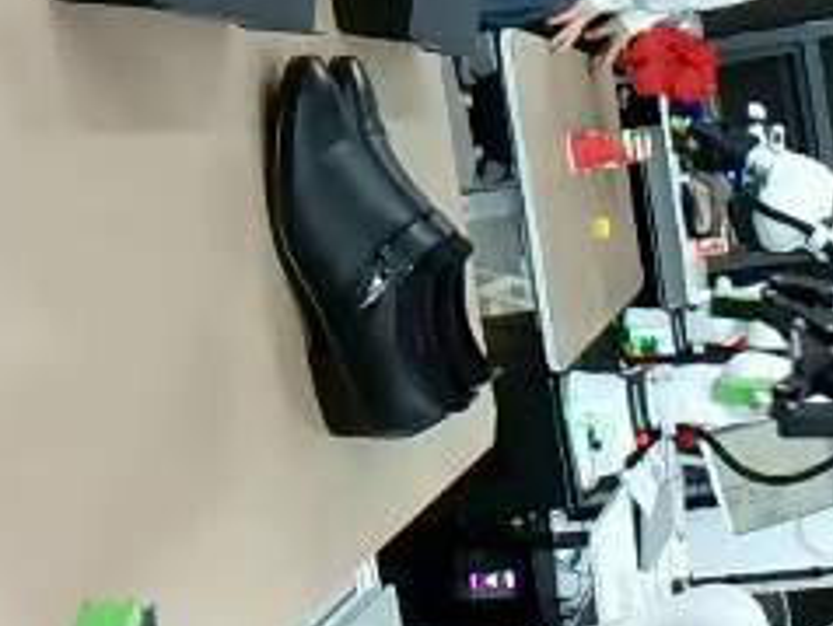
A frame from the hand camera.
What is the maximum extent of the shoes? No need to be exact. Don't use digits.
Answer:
twenty-seven centimetres
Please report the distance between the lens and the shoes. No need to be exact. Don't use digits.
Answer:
eighty-four centimetres
